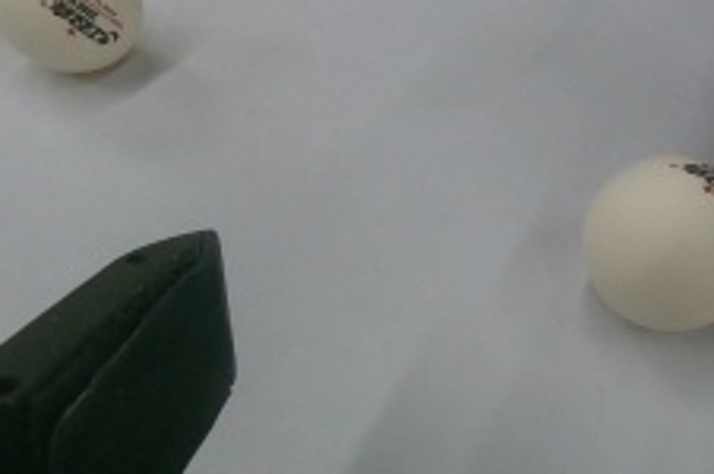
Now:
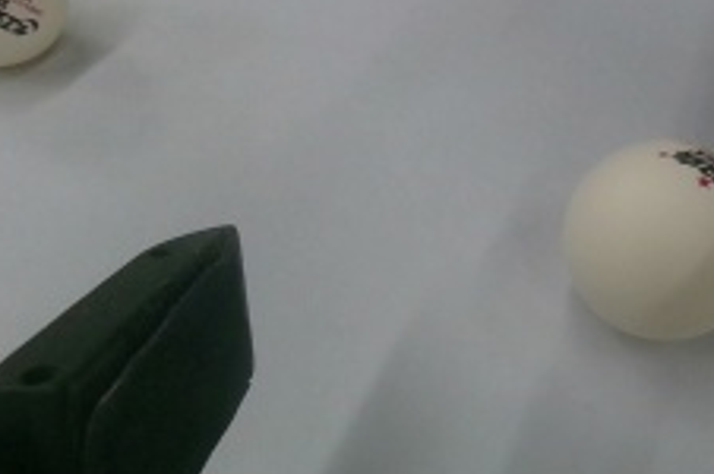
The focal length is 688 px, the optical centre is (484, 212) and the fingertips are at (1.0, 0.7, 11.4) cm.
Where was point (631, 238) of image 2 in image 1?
[643, 234]
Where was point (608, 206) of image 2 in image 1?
[622, 209]
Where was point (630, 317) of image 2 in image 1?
[639, 309]
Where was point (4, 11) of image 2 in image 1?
[93, 22]
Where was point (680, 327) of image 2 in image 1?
[684, 318]
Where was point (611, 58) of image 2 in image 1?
[623, 94]
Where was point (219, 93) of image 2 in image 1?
[272, 105]
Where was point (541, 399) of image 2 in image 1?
[557, 381]
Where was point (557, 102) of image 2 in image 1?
[574, 130]
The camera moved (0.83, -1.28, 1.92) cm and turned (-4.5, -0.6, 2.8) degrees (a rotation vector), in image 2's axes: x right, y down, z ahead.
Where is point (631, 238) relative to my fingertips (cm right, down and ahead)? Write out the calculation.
In image 1: (643, 234)
Lens distortion: small
Without the rotation = (643, 234) rotated by (4.5, 0.6, -2.8) degrees = (650, 172)
Shift in y = 172 − 238 = -66 px
Pixels from centre = 172 − 212 = -40 px
Depth = (focal length × move down − pixels from centre × move ahead) ÷ shift = (688 × (-1.28) − (-40) × 1.92) ÷ (-66) = (-880.64 − (-76.8)) ÷ (-66) = -803.84 ÷ (-66) = 12.2 cm
Right of the camera = (x − centre x) × depth ÷ focal length = (631 − 484) × 12.2 ÷ 688 = 2.6 cm
Down from the camera = (y − centre y) × depth ÷ focal length = (238 − 212) × 12.2 ÷ 688 = 0.5 cm
From the fingertips = (right, down, depth) − fingertips = (2.6, 0.5, 12.2) − (1.0, 0.7, 11.4) = (1.6, -0.2, 0.8) cm
Would the fingertips close on that exact spot? maybe
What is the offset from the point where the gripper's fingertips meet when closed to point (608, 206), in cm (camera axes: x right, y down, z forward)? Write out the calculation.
In image 1: (622, 209)
Lens distortion: small
Without the rotation = (622, 209) rotated by (4.5, 0.6, -2.8) degrees = (628, 148)
Shift in y = 148 − 206 = -58 px
Pixels from centre = 148 − 212 = -64 px
Depth = (focal length × move down − pixels from centre × move ahead) ÷ shift = (688 × (-1.28) − (-64) × 1.92) ÷ (-58) = (-880.64 − (-122.88)) ÷ (-58) = -757.76 ÷ (-58) = 13.1 cm
Right of the camera = (x − centre x) × depth ÷ focal length = (608 − 484) × 13.1 ÷ 688 = 2.4 cm
Down from the camera = (y − centre y) × depth ÷ focal length = (206 − 212) × 13.1 ÷ 688 = -0.1 cm
From the fingertips = (right, down, depth) − fingertips = (2.4, -0.1, 13.1) − (1.0, 0.7, 11.4) = (1.4, -0.8, 1.7) cm
Would the fingertips close on that exact spot? no
